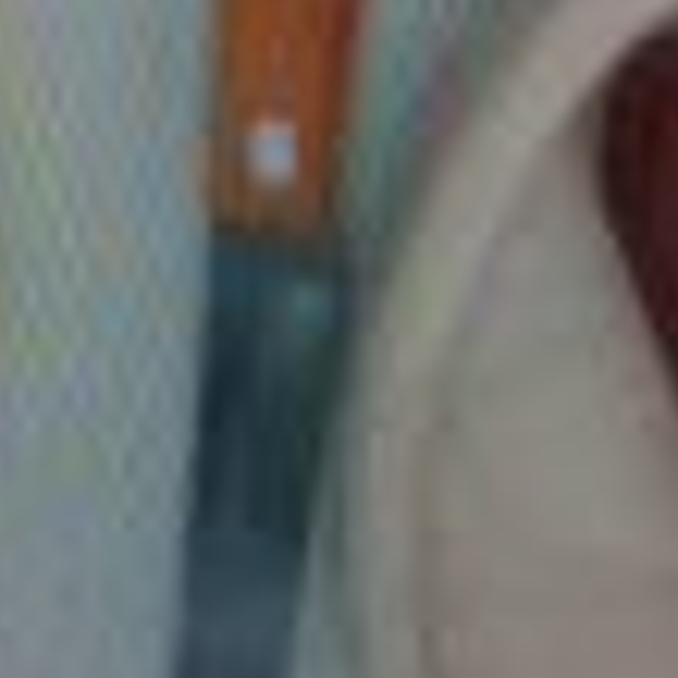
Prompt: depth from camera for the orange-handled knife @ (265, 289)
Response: 18.4 cm.

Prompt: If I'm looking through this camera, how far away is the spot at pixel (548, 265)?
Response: 18.3 cm.

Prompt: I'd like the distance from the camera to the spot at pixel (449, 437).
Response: 19.0 cm.

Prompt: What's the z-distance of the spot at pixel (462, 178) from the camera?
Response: 17.0 cm.

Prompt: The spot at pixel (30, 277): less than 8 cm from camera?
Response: No.

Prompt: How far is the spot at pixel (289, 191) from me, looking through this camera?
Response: 18.0 cm.

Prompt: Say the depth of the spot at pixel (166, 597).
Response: 19.8 cm.

